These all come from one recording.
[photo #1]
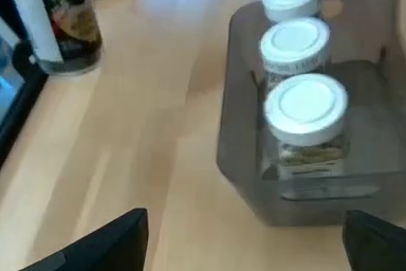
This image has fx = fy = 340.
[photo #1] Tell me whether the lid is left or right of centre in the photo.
right
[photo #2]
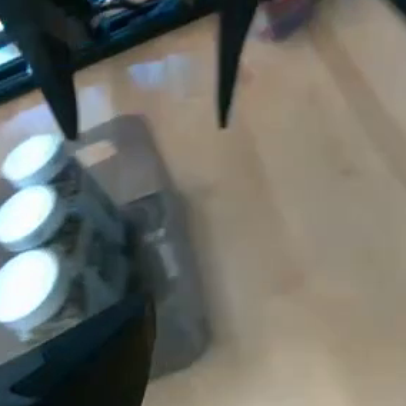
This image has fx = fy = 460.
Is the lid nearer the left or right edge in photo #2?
left
